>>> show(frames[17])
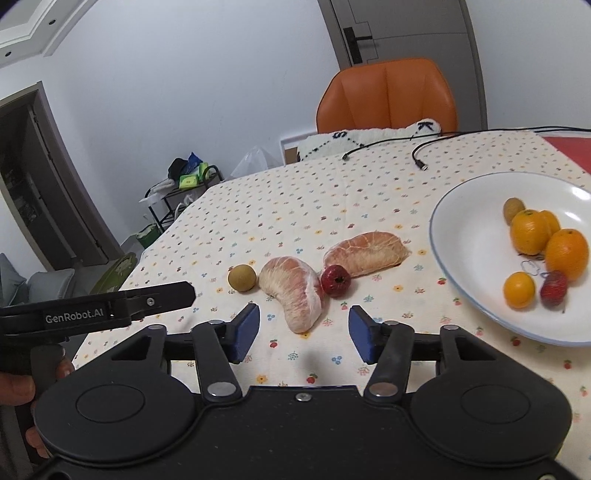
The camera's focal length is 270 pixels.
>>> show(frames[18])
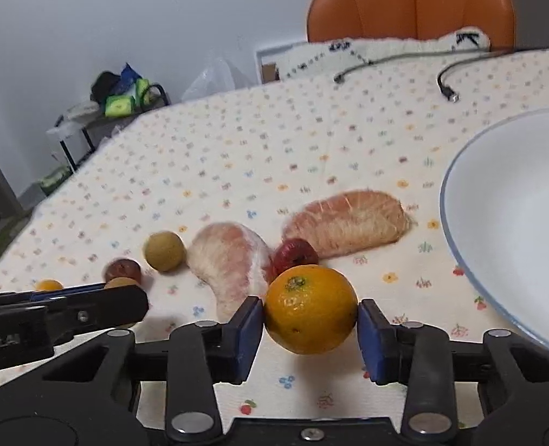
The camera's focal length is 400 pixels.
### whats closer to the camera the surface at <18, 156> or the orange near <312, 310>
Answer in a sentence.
The closer one is the orange near <312, 310>.

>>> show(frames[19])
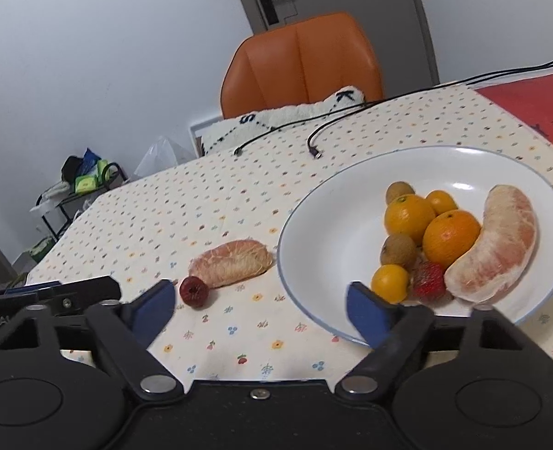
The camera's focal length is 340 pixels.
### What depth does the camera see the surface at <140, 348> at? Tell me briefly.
6.9 cm.

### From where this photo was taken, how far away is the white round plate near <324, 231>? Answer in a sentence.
Its depth is about 27.4 cm.

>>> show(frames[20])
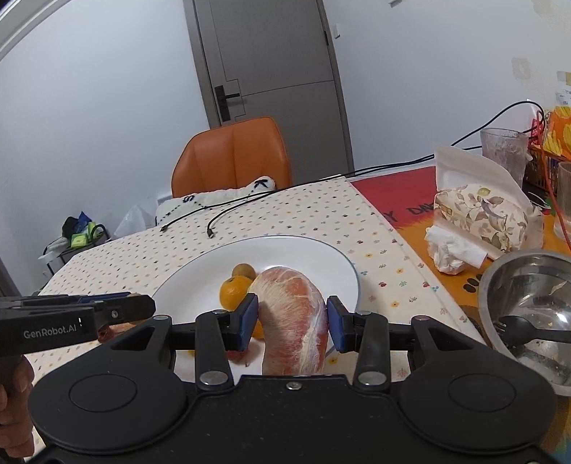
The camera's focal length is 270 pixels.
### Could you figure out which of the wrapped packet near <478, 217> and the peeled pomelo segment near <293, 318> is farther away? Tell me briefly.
The wrapped packet, by depth.

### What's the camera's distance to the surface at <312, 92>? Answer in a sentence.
Its depth is about 160.1 cm.

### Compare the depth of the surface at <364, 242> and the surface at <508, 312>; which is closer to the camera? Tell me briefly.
The surface at <508, 312>, I think.

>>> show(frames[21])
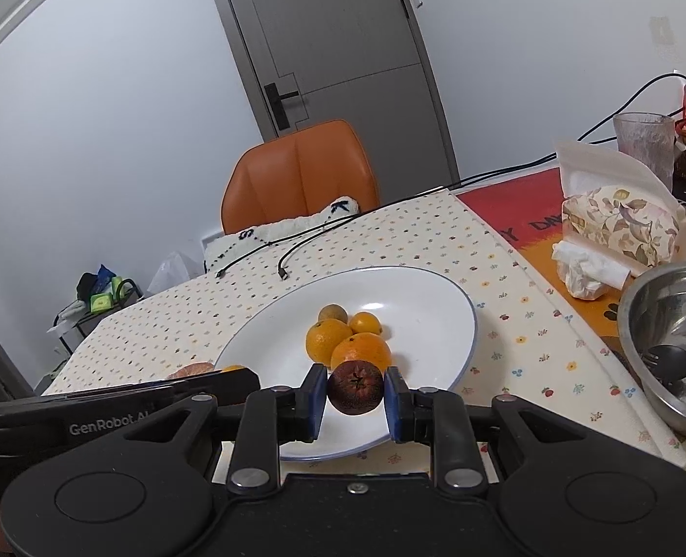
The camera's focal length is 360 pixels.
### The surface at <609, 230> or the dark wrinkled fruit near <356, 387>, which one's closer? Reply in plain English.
The dark wrinkled fruit near <356, 387>, by the look of it.

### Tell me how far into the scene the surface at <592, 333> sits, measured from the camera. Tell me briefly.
About 21.8 cm from the camera.

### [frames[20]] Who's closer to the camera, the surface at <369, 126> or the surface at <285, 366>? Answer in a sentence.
The surface at <285, 366> is closer to the camera.

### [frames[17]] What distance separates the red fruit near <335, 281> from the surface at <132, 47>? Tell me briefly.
approx 228.3 cm

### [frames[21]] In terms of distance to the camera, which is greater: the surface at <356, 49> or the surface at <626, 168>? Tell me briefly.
The surface at <356, 49>, I'd say.

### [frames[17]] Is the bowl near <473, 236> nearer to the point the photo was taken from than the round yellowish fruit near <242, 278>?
yes

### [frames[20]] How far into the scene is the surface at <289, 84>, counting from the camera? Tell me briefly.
Estimated at 155.7 cm.

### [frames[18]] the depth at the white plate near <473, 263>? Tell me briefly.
Roughly 15.6 cm.

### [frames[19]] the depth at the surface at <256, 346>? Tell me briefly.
About 22.5 cm from the camera.

